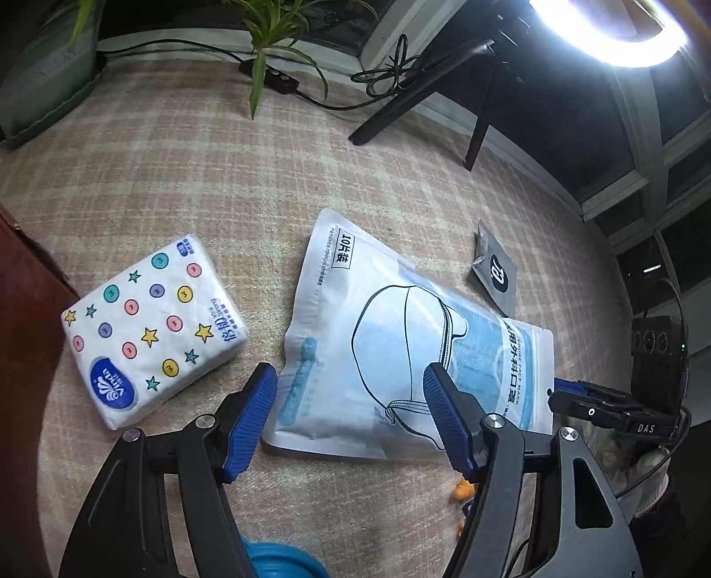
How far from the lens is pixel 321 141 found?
0.195 metres

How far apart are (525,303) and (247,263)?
268mm

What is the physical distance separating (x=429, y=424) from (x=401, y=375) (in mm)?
34

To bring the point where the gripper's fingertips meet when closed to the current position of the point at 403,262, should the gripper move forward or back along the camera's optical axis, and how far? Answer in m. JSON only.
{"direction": "forward", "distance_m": 0.038}

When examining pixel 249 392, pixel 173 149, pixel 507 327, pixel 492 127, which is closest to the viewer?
pixel 249 392

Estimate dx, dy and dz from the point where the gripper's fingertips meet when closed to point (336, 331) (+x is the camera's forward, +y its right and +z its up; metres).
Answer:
(-0.006, -0.006, 0.019)

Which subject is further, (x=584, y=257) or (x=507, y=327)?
(x=584, y=257)

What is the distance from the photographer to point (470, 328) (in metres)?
0.160

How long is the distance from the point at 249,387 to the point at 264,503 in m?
0.064

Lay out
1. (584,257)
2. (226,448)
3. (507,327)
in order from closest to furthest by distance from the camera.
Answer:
(226,448), (507,327), (584,257)

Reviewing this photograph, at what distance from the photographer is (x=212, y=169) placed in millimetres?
145

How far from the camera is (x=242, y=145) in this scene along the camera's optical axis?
0.527 feet

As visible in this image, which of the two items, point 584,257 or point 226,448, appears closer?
point 226,448

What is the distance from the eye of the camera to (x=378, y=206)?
0.194m

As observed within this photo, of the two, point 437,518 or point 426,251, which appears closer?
point 437,518

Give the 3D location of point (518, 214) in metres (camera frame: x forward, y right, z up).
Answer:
(0.327, 0.241, 0.116)

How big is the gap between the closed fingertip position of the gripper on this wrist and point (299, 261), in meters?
0.064

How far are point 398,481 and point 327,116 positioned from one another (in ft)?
0.938

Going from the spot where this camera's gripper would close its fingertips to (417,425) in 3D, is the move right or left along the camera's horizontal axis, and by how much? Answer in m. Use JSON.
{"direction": "right", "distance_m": 0.035}

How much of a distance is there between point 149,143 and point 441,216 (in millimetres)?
242

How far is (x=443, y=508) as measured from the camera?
5.20 inches

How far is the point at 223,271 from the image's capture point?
12.9 cm

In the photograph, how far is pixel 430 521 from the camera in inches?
4.94

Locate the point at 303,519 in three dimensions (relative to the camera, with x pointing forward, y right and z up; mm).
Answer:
(101, -23, -111)

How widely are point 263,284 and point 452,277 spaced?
5.56 inches

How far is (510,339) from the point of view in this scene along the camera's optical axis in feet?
0.589

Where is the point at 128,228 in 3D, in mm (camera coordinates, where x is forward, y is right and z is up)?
(110, -122, 37)
